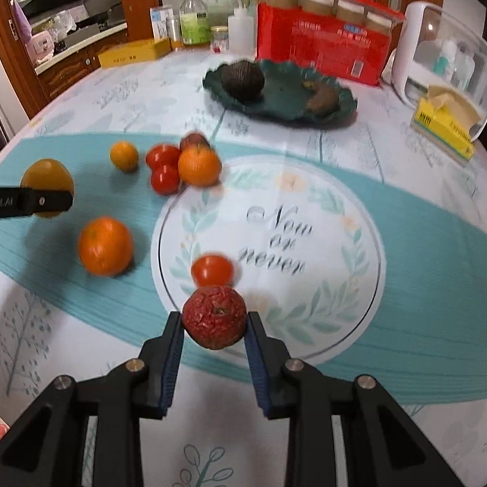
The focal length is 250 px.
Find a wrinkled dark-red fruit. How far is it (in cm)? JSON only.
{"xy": [215, 316], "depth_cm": 10.2}
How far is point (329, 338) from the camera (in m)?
0.153
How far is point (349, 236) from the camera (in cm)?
19.1
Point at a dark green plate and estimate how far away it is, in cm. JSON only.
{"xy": [287, 103], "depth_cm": 29.0}
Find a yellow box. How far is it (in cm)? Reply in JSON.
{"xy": [134, 55], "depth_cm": 44.3}
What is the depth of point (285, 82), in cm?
33.1
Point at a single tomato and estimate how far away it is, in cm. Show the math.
Location: (211, 270)
Endpoints: (190, 271), (234, 268)
Size in pixels = √((234 - 190)² + (271 - 268)²) = 44 px
Physical size ≈ 2.9 cm
Depth = focal length · physical size / size in pixels = 250 · 2.9 / 44 = 16.5 cm
